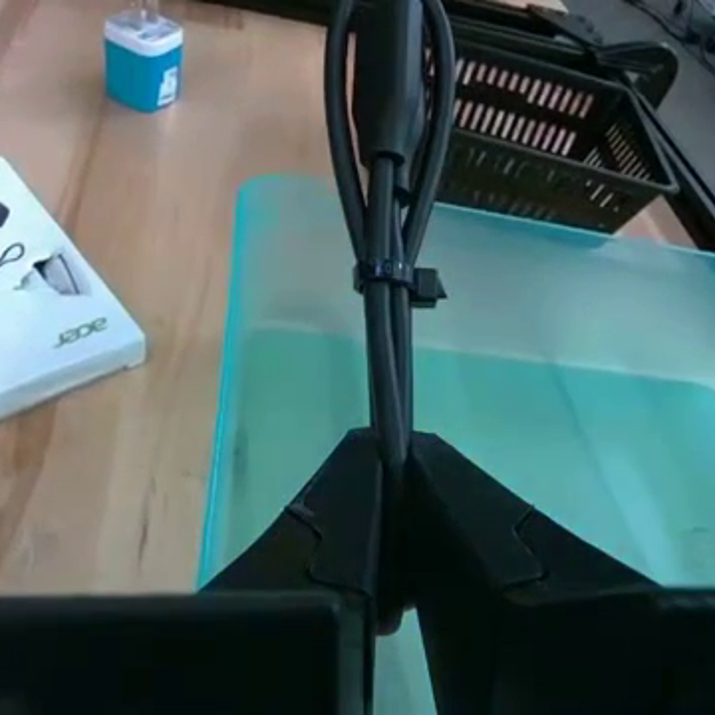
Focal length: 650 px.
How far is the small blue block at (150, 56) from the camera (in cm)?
32.9
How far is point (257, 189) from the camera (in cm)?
21.7
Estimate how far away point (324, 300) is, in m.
0.269
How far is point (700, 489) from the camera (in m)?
0.263
